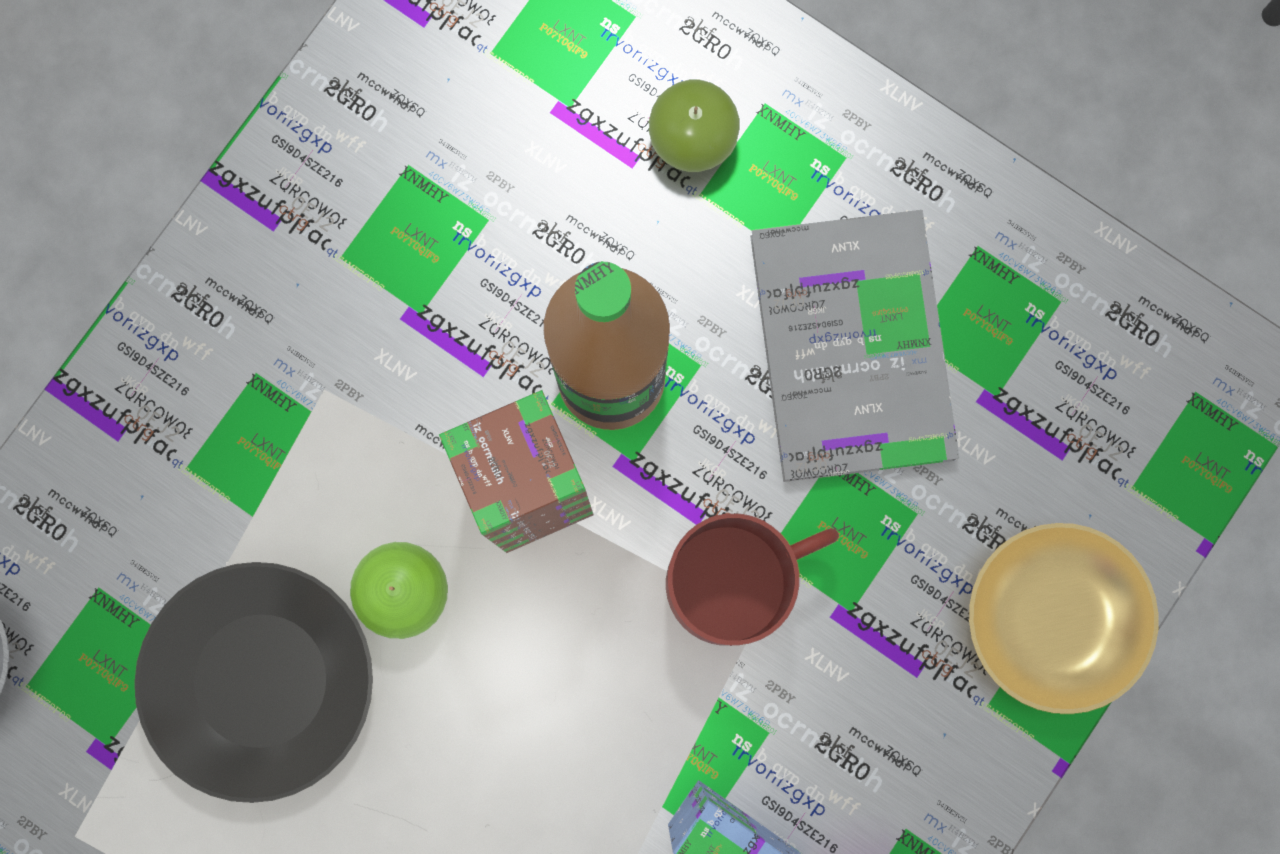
- Which is nearest the camera out of the bottle @ (608,345) and the book @ (853,345)?
= bottle
- Distance of the mug @ (736,578) from the lens (metres)? Leave out the unit.
= 1.210
- what is distance of the bowl @ (1063,618) to the camera
Answer in metres. Leave out the unit.
= 1.207
- How far is the surface at (678,831) from where the picture was taken (metres)? Leave out the unit.
= 1.080
- Judge whether the surface at (411,576) lies more than 0.8 metres away from the camera.
= yes
